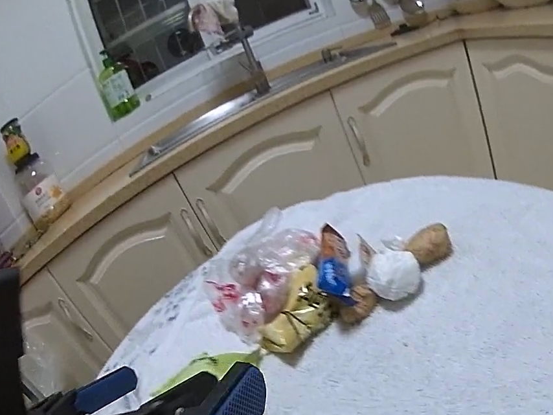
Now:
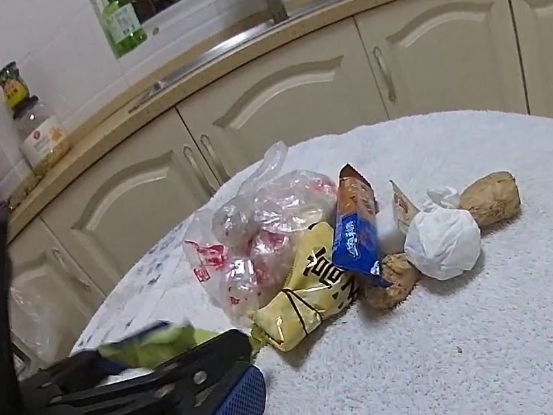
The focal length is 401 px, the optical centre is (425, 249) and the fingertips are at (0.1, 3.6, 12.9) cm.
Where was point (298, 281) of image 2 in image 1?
[293, 305]
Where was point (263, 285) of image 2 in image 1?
[268, 312]
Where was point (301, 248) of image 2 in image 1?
[294, 283]
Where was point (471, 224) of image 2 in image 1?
[412, 260]
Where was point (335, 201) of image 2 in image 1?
[318, 250]
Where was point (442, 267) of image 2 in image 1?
[392, 290]
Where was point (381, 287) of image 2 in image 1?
[351, 306]
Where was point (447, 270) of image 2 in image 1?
[396, 292]
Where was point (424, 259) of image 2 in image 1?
[379, 286]
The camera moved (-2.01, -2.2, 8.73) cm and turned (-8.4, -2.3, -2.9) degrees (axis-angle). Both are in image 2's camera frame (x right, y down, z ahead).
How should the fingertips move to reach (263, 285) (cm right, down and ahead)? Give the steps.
Match in image 1: (268, 312)
Lens distortion: small
Without the rotation = (268, 312) rotated by (8.4, 2.3, 2.9) degrees = (286, 245)
Shift in y = 245 - 285 = -40 px
Pixels from centre = 245 - 249 = -4 px
Depth = (focal length · move down - pixels from centre · move ahead) / shift = (401 · (-2.2) - (-4) · 8.73) / (-40) = (-882.2 - (-34.92)) / (-40) = -847.28 / (-40) = 21.2 cm
Right of the camera ≈ -9.1 cm
Down from the camera ≈ 2.1 cm
From the fingertips = (right, down, depth) - fingertips = (-9.1, 2.1, 21.2) - (0.1, 3.6, 12.9) = (-9.2, -1.5, 8.3) cm
Would the fingertips close on that exact spot? no
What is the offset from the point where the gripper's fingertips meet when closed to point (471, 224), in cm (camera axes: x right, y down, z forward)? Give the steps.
Match in image 1: (412, 260)
Lens distortion: small
Without the rotation = (412, 260) rotated by (8.4, 2.3, 2.9) degrees = (429, 201)
Shift in x = 429 - 471 = -42 px
Pixels from centre = 429 - 425 = 4 px
Depth = (focal length · move right - pixels from centre · move ahead) / shift = (401 · (-2.01) - 4 · 8.73) / (-42) = (-806.01 - 34.92) / (-42) = -840.93 / (-42) = 20.0 cm
Right of the camera = (x - centre x) · depth / focal length = (471 - 425) · 20.0 / 401 = 2.3 cm
Down from the camera = (y - centre y) · depth / focal length = (224 - 249) · 20.0 / 401 = -1.2 cm
From the fingertips = (right, down, depth) - fingertips = (2.3, -1.2, 20.0) - (0.1, 3.6, 12.9) = (2.2, -4.8, 7.1) cm
Would the fingertips close on that exact spot? no
